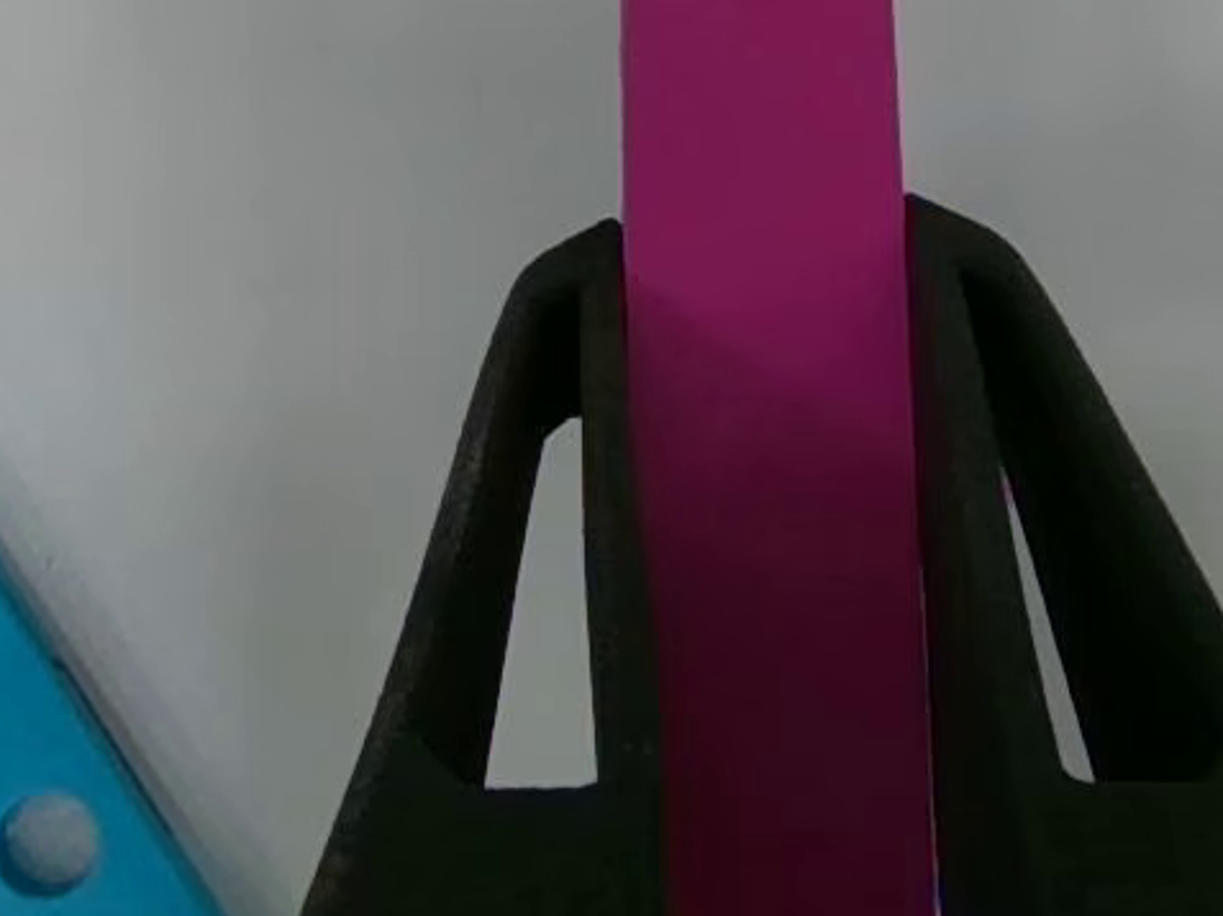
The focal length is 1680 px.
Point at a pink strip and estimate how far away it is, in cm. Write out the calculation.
Position in the image: (773, 352)
Opposite edges: (628, 247), (904, 233)
Apparent size = sqrt((904 - 628)^2 + (247 - 233)^2) = 276 px
Physical size: about 2.1 cm
Depth = focal length * physical size / apparent size = 1680 * 2.1 / 276 = 12.8 cm
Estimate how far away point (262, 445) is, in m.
0.174
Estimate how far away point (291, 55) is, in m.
0.182
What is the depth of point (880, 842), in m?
0.120
